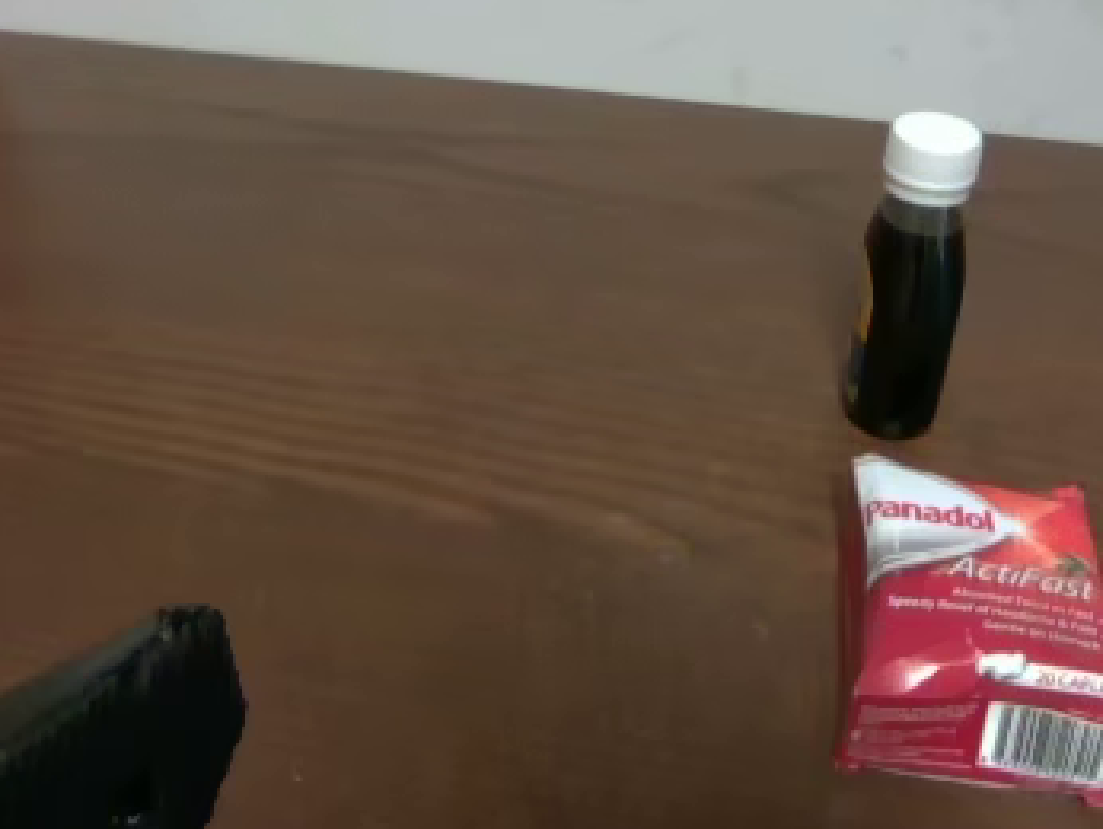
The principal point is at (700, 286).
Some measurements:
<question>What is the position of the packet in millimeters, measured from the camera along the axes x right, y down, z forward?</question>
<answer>69, 101, 249</answer>
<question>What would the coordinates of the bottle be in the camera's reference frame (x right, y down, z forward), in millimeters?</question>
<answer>68, 5, 339</answer>
